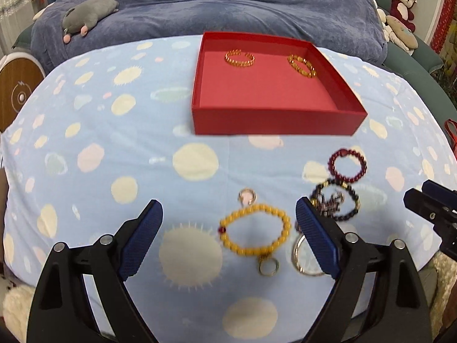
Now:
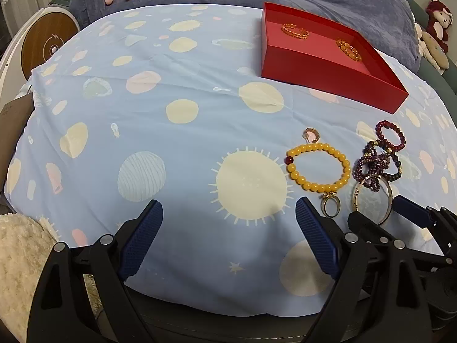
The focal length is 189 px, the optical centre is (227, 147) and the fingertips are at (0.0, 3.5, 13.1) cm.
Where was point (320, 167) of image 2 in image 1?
[256, 229]
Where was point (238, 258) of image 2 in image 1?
[186, 315]
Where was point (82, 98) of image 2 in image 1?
[46, 176]
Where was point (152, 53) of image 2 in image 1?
[96, 120]
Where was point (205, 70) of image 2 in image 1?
[142, 137]
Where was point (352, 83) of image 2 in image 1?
[296, 121]
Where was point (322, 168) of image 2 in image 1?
[258, 230]
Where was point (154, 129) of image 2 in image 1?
[105, 211]
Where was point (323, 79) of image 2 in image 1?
[261, 125]
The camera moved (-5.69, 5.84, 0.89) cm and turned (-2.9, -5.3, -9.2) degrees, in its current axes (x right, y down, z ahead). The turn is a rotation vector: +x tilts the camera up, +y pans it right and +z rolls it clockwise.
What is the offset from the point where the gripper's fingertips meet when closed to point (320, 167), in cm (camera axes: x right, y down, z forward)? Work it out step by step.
Same point in image 1: (256, 229)
Lens distortion: too large to triangulate
Estimated depth ≈ 16.5 cm
Right of the camera ≈ 8.9 cm
Down from the camera ≈ 1.9 cm
From the fingertips = (right, down, depth) - fingertips = (8.9, 1.9, 16.5) - (0.0, 3.5, 13.1) = (8.9, -1.6, 3.4) cm
Between the fingers? no
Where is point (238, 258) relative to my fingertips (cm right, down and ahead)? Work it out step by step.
Same point in image 1: (186, 315)
Lens distortion: too large to triangulate
Estimated depth ≈ 12.0 cm
Right of the camera ≈ 0.7 cm
Down from the camera ≈ 8.1 cm
From the fingertips = (right, down, depth) - fingertips = (0.7, 8.1, 12.0) - (0.0, 3.5, 13.1) = (0.7, 4.6, -1.1) cm
Between the fingers? no
